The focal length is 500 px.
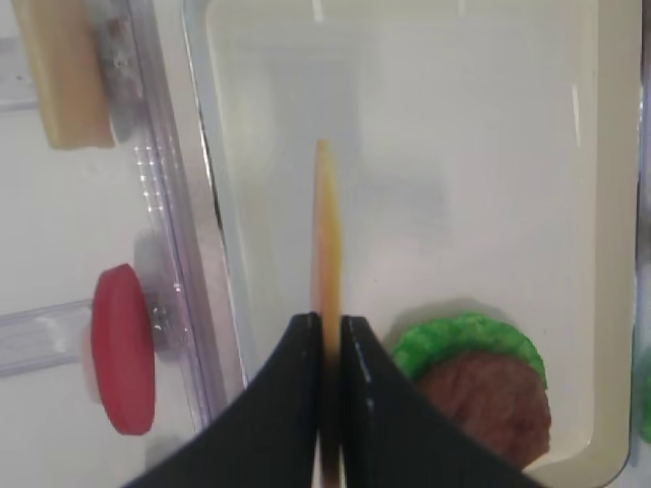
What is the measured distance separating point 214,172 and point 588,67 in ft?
0.748

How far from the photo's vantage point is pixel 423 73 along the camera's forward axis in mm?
284

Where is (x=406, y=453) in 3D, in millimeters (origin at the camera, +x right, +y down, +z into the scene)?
(10, 30, 65)

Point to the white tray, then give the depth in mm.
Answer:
(458, 153), 297 mm

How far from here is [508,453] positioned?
0.300 metres

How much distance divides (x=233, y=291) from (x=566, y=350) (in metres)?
0.229

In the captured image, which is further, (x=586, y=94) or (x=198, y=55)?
(x=586, y=94)

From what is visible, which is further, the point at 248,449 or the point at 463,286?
the point at 463,286

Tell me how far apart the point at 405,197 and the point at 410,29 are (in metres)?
0.094

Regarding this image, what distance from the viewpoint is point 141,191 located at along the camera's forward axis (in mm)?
267

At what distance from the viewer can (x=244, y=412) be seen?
7.6 cm

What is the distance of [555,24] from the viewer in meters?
0.291

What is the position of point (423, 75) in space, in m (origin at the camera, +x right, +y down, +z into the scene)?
(0.055, -0.083, 0.284)

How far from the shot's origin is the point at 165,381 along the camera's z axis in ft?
0.954

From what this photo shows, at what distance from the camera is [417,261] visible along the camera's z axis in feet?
1.006

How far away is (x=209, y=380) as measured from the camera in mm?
296

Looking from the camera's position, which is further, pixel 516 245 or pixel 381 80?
pixel 516 245

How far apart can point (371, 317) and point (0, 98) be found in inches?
9.09

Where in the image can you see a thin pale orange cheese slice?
(326, 229)
